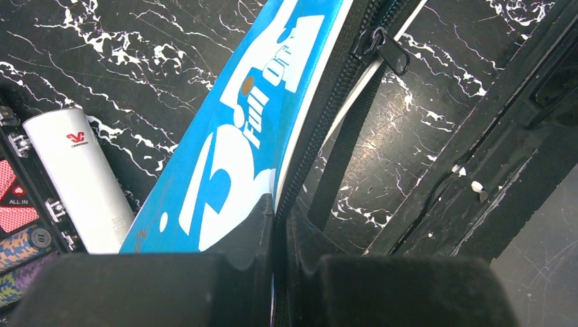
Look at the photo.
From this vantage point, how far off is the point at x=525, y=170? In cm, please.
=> 39.4 cm
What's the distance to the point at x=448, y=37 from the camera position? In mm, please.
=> 377 mm
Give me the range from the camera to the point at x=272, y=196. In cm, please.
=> 12.8 cm
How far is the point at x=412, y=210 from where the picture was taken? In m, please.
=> 0.409 m
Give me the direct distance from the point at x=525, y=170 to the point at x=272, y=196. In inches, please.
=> 16.7 in
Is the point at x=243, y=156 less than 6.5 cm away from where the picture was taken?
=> no
